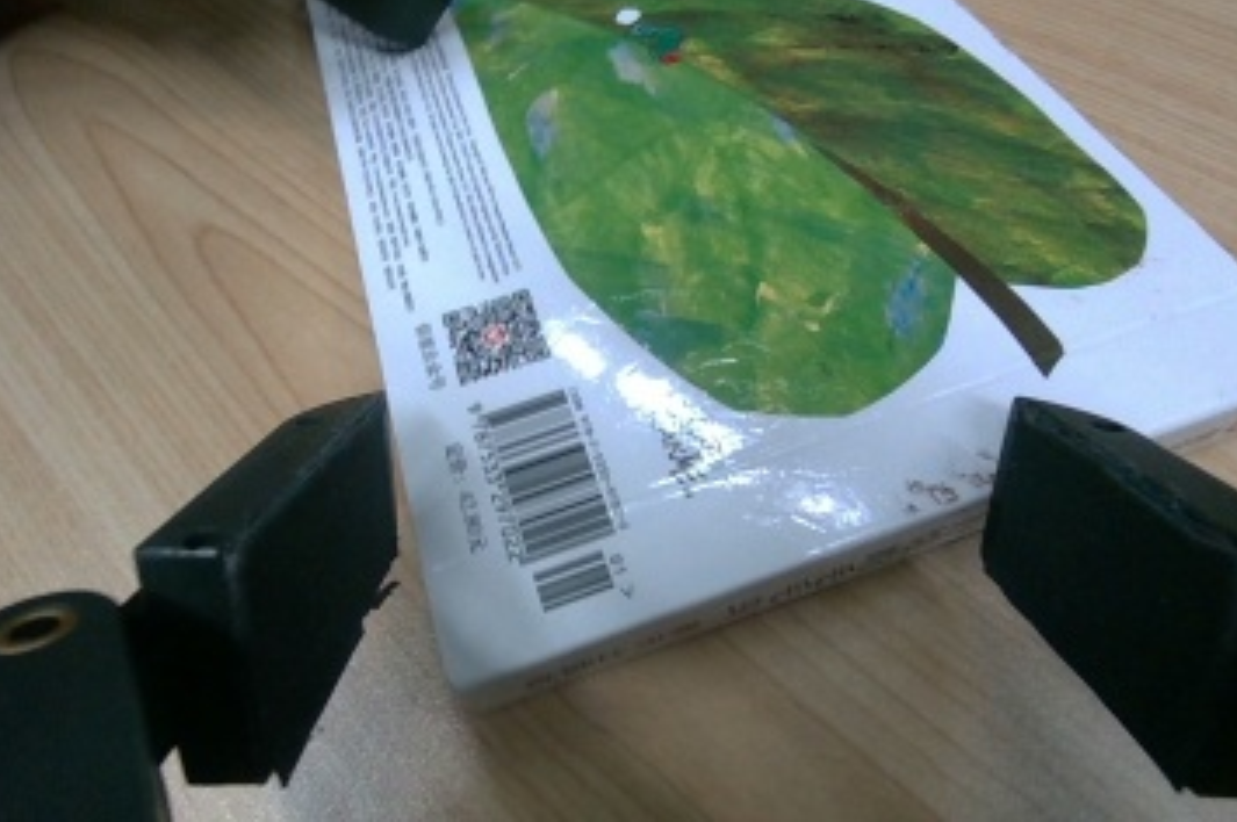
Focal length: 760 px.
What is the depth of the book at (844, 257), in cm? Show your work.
Actual size: about 11.8 cm
Edges: (381, 355), (1161, 191)
Size in the image = sqrt((1161 - 381)^2 + (355 - 191)^2) = 797 px
Depth = focal length * actual size / size in the image = 760 * 11.8 / 797 = 11.3 cm
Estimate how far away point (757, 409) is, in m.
0.097
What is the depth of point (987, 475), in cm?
9.2
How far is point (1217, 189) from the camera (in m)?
0.142
